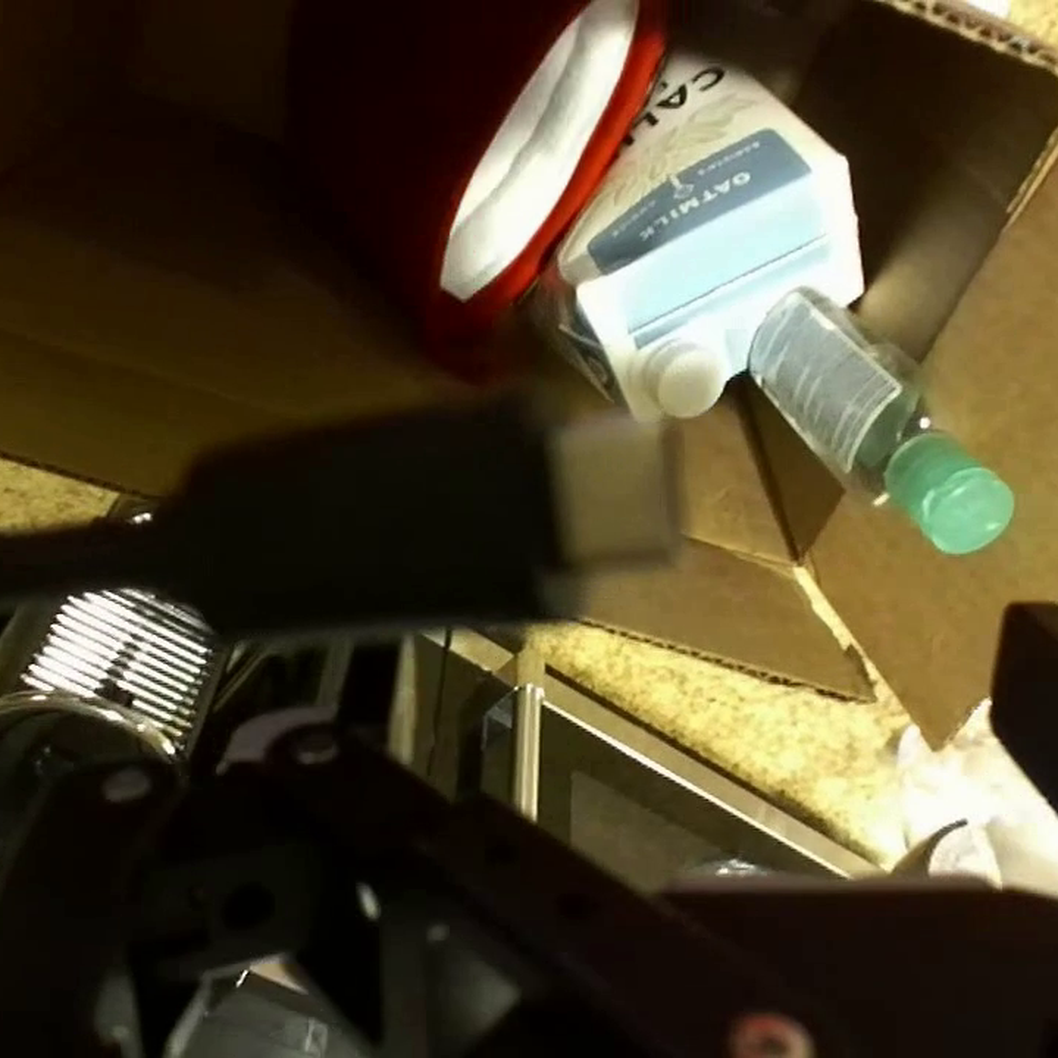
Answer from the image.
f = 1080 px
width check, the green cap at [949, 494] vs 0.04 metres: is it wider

No.

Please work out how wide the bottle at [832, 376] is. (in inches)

About 1.2 inches.

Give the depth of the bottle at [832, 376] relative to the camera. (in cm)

About 31.8 centimetres.

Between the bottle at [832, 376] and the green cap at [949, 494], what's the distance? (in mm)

About 61 millimetres.

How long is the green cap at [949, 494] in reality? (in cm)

About 3.3 centimetres.

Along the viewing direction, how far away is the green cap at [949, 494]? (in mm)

About 271 millimetres.

